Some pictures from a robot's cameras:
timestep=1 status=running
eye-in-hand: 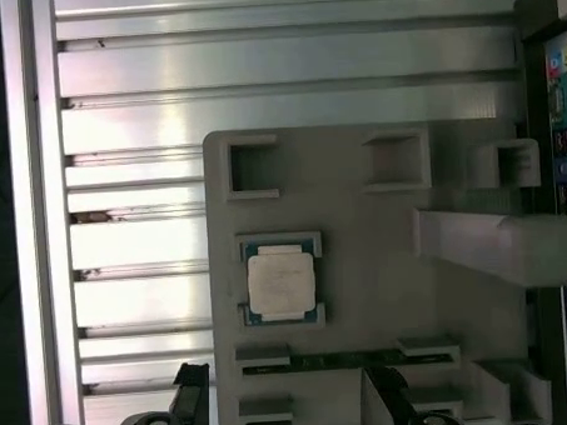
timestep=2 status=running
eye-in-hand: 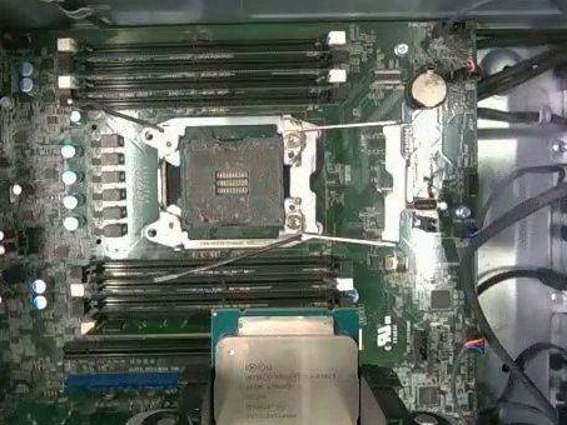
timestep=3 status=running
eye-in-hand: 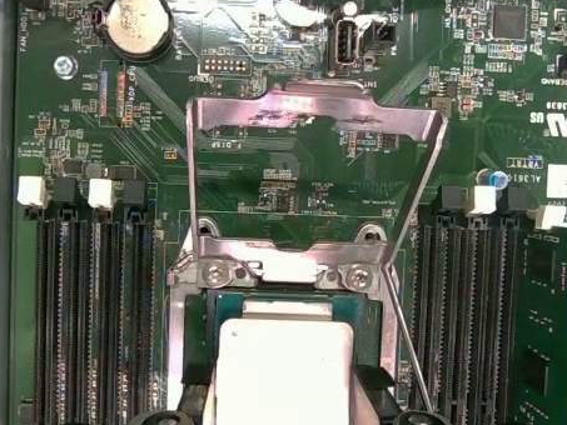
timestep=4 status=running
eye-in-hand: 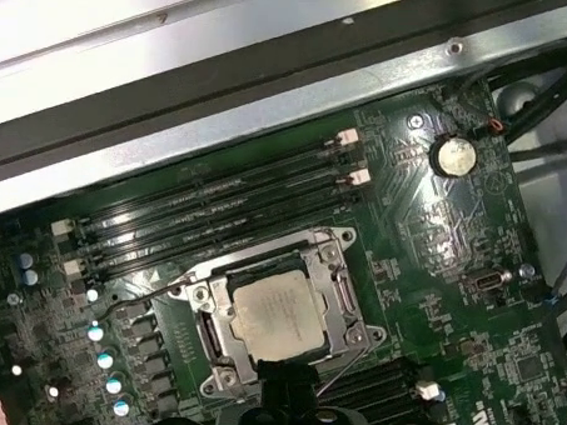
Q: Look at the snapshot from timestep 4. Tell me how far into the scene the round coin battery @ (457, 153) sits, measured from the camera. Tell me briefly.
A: It's about 264 millimeters away.
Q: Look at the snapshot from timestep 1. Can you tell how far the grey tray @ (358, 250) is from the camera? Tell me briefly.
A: The camera is 341 millimeters from the grey tray @ (358, 250).
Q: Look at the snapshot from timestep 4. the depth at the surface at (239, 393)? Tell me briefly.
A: The camera is 266 millimeters from the surface at (239, 393).
